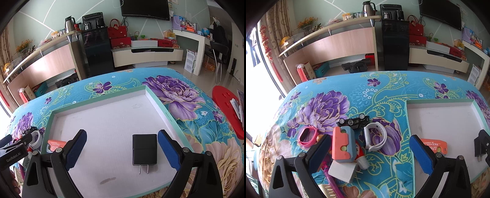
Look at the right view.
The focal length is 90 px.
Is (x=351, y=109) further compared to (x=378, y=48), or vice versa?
(x=378, y=48)

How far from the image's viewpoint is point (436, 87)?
263mm

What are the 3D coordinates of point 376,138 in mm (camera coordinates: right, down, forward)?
(15, 66, 191)

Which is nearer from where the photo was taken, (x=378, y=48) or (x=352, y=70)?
(x=352, y=70)

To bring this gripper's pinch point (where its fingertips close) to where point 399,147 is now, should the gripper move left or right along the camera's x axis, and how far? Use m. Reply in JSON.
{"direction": "right", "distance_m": 0.061}

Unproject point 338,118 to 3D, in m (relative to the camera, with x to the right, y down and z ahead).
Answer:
(-0.082, 0.029, 0.234)

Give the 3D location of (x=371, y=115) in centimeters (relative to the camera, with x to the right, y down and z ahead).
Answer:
(0.5, 1.9, 22.9)

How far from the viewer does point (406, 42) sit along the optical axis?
0.86 m

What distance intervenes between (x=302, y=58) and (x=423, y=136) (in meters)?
1.75

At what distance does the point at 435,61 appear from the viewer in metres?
0.99

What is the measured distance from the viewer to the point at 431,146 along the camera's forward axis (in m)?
0.13

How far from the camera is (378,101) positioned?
253 mm

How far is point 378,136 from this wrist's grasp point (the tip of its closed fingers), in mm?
71

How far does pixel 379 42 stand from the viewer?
3.580ft

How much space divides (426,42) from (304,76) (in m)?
1.83

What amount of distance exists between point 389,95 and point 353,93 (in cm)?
11.0

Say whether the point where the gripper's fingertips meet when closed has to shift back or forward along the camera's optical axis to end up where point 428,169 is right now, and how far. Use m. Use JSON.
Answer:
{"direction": "back", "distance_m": 0.072}

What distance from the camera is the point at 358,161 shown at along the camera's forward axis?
14.7 centimetres

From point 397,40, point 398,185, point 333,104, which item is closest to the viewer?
point 398,185

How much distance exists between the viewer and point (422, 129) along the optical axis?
182mm

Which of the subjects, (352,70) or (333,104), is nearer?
(333,104)

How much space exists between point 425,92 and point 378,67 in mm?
1123

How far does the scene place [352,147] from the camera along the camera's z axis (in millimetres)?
145

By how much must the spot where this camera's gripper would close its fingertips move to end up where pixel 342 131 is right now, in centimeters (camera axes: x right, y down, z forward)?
(-5.3, 1.2, 4.0)

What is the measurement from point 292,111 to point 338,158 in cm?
29.9

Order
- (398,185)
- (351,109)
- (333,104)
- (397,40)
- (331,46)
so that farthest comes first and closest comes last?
1. (331,46)
2. (397,40)
3. (333,104)
4. (351,109)
5. (398,185)

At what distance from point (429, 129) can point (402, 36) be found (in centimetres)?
111.5
